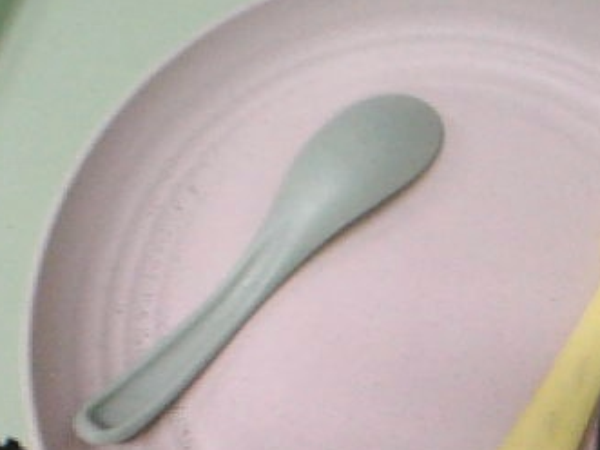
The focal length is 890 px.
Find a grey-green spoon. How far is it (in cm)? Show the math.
Location: (379, 144)
Edges: (74, 424), (423, 102)
Span in the image = √((423 - 74)² + (424 - 102)²) = 475 px
Real span ≈ 15.0 cm
Distance = focal length · real span / span in the image = 890 · 15.0 / 475 = 28.1 cm
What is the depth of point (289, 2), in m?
0.297
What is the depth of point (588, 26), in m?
0.282
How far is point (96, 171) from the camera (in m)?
0.284
